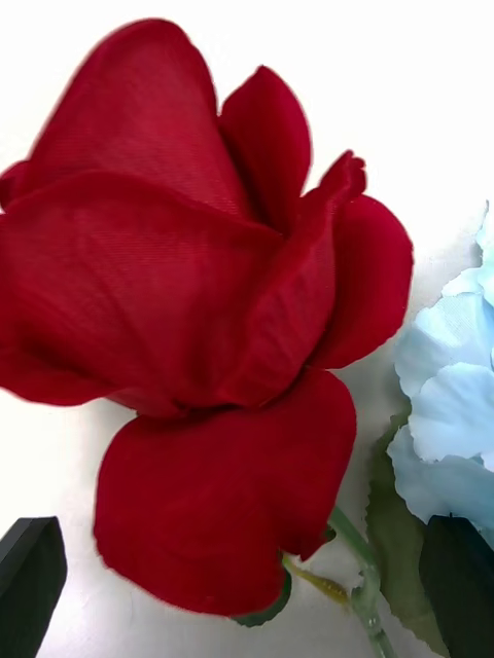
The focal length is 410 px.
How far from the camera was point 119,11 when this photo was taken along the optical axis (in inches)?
5.07

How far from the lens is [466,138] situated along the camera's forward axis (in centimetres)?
13.2

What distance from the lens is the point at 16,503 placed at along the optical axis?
127 mm

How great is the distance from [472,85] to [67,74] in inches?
5.21

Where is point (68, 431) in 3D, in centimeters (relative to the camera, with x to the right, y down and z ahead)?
(-5.6, 3.2, 12.8)

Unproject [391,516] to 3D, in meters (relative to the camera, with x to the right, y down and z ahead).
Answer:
(0.044, 0.057, 0.121)

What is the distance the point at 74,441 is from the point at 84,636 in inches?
2.47

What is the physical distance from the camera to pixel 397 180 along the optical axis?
5.16 inches

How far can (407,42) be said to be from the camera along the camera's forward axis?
13.1 cm

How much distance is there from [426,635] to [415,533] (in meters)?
0.029

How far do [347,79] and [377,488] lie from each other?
5.23 inches

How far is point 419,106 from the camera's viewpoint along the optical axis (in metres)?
0.131

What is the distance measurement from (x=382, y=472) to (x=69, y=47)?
0.169 metres

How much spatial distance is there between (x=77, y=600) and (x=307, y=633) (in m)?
0.074

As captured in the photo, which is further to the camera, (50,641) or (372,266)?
(50,641)

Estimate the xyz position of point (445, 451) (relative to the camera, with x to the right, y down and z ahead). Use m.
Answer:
(0.043, 0.027, 0.087)

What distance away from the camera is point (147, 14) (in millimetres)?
129

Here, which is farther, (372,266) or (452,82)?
(452,82)

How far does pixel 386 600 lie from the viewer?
0.420 ft

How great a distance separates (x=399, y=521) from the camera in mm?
118
